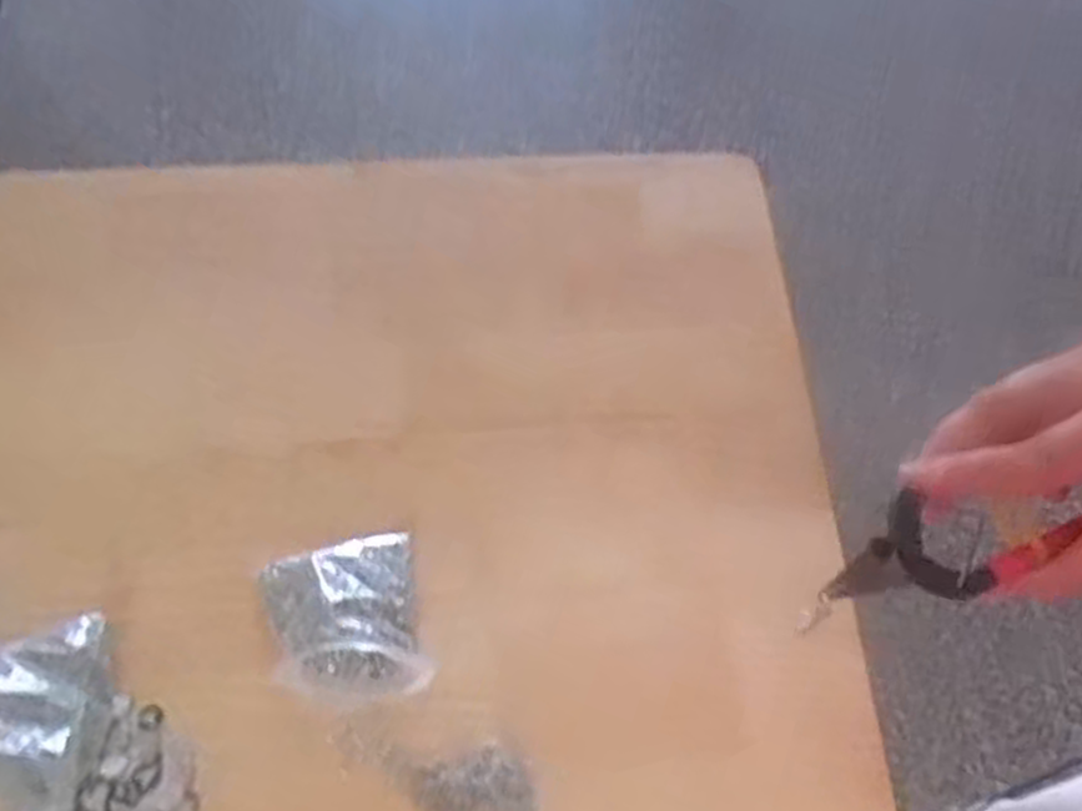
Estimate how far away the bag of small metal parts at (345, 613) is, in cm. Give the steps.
Edge pixels: (263, 609), (418, 609)
Physical span ~ 8.8 cm
Apparent span = 418 - 263 = 155 px
Focal length ~ 980 px
Depth = focal length * physical span / apparent span = 980 * 8.8 / 155 = 55.6 cm
